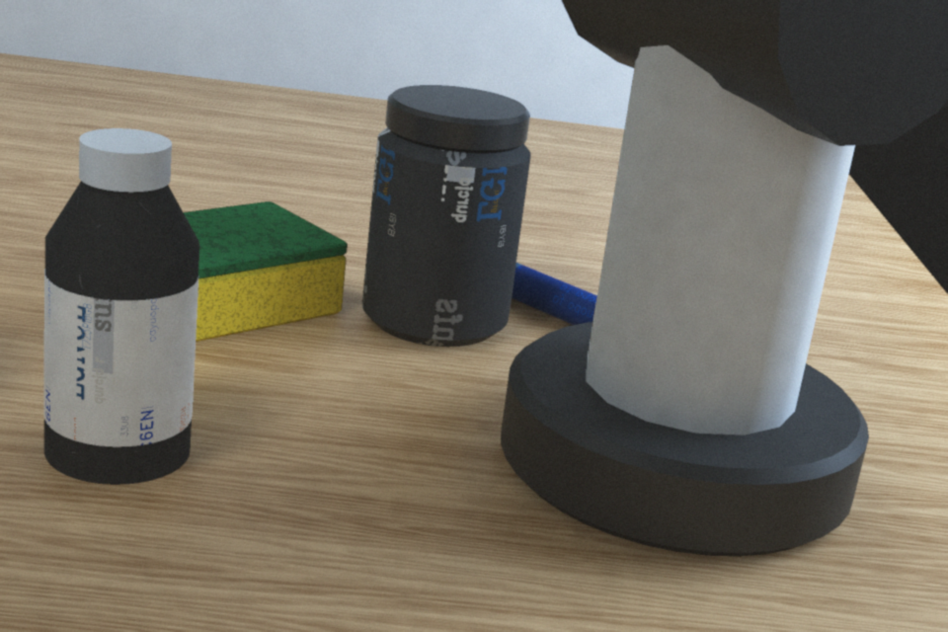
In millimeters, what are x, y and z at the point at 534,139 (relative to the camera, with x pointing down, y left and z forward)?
(-127, -44, 999)

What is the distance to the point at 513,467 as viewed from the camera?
520 mm

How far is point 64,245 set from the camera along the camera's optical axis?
45.9 cm

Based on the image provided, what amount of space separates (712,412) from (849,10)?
0.149 meters

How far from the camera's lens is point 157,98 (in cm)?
98.2

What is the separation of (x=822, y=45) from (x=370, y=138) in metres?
0.557

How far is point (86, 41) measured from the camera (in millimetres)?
1047

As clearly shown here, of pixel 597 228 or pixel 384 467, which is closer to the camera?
pixel 384 467

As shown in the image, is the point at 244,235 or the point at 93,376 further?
the point at 244,235

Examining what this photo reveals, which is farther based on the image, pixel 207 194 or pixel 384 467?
pixel 207 194

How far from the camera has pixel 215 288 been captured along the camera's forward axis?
0.599 metres

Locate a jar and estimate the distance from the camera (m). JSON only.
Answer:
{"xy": [446, 214], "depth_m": 0.601}

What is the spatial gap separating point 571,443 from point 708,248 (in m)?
0.083

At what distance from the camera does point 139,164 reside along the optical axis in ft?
1.491

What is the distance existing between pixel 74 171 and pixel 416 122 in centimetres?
29.5

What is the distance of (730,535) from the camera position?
0.481 m

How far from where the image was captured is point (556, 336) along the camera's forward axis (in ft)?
1.857

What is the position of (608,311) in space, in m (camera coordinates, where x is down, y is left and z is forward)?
(-0.002, -0.049, 0.509)
